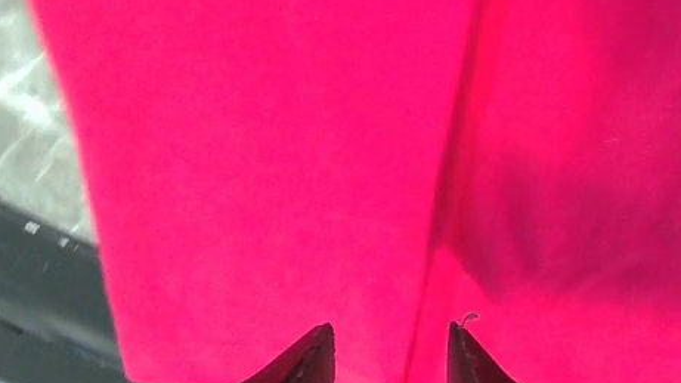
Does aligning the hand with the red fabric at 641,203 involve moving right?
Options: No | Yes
Yes
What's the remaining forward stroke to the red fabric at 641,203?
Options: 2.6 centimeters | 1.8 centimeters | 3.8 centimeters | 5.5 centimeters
3.8 centimeters
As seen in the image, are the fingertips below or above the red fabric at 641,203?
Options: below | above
below
